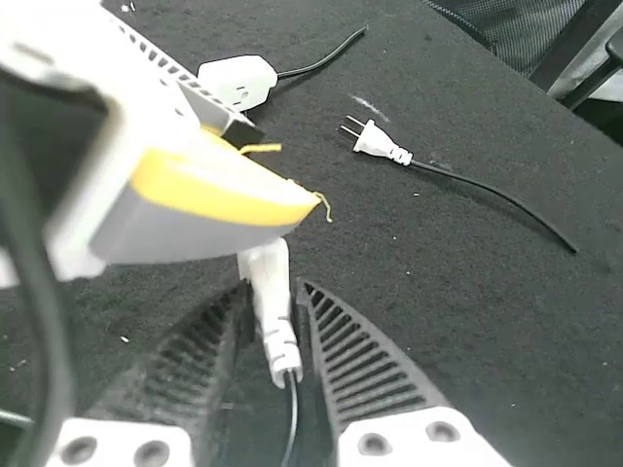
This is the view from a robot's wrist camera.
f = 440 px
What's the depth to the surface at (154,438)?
about 7.2 centimetres
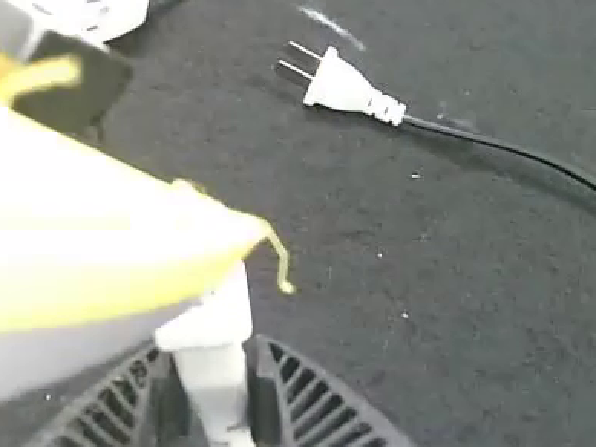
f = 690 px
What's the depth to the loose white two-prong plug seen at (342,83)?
about 27.6 centimetres
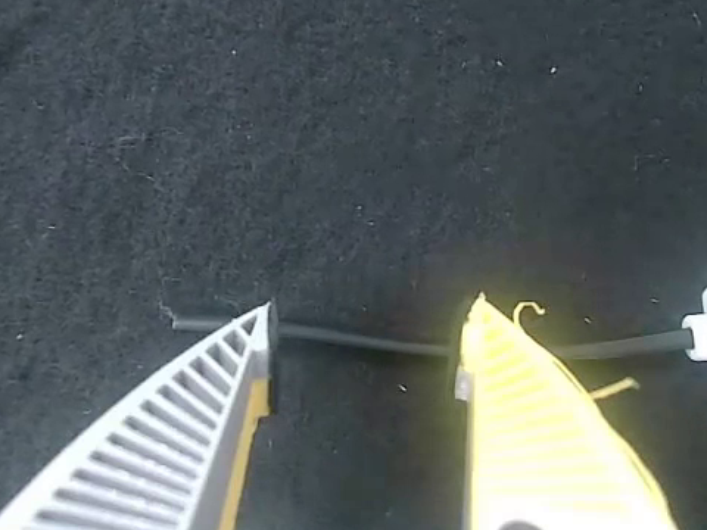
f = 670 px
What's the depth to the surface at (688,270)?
about 17.9 centimetres
